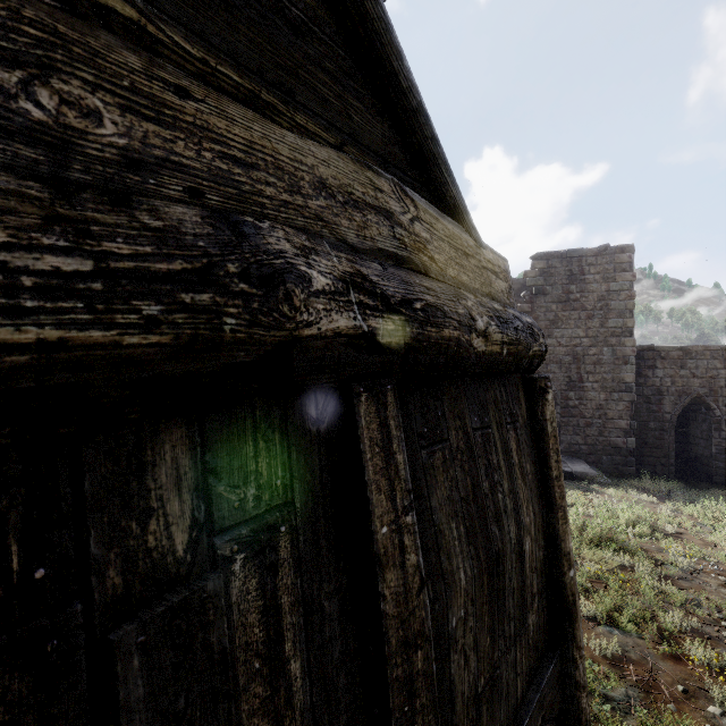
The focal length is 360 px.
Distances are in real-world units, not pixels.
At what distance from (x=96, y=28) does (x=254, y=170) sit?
1.31ft

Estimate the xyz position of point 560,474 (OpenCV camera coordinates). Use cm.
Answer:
(149, 84, 274)

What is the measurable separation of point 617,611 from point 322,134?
7.64m

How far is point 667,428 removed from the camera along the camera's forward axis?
55.3 ft

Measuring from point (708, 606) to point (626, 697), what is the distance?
332cm

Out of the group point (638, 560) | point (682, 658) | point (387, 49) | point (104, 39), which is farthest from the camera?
point (638, 560)

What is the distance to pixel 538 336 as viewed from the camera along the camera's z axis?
2.66m

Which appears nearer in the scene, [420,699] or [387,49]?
[420,699]

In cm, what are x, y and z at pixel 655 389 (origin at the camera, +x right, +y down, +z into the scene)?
(1369, 125, 1702)

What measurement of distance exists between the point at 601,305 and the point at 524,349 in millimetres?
17549

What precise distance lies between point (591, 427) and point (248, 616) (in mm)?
19388

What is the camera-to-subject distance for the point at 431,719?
4.19 feet

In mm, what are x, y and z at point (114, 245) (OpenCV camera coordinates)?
(-453, -214, 661)

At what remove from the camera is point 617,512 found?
1065 cm

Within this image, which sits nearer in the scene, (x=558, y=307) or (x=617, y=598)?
(x=617, y=598)

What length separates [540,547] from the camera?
255cm

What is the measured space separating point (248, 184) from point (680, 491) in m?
19.5

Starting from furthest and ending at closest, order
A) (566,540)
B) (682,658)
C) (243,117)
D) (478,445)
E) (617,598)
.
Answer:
1. (617,598)
2. (682,658)
3. (566,540)
4. (478,445)
5. (243,117)

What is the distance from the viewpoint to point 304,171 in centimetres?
116

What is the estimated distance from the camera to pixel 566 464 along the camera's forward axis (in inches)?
629

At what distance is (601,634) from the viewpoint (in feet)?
16.2

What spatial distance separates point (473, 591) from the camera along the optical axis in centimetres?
171

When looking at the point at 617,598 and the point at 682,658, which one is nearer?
the point at 682,658
